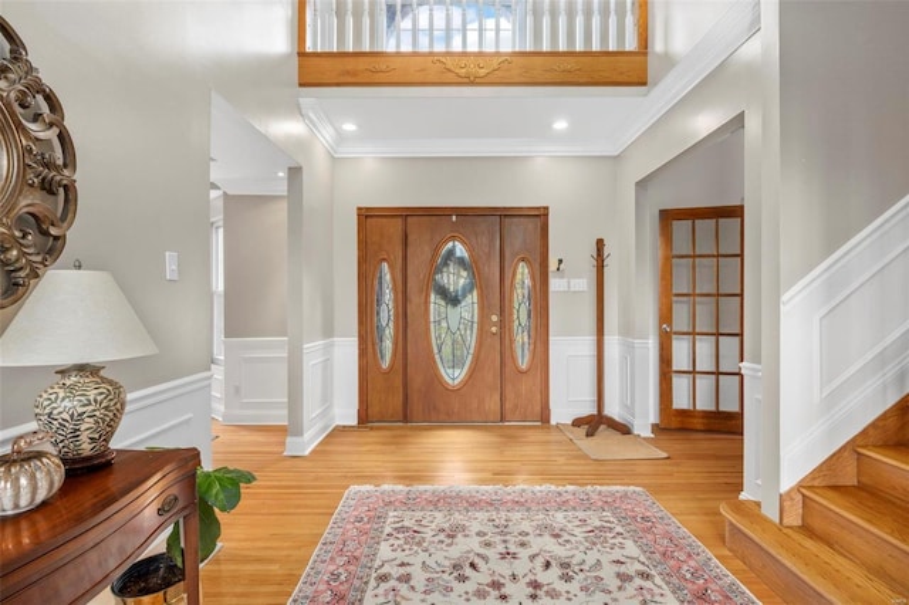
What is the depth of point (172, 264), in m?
2.021
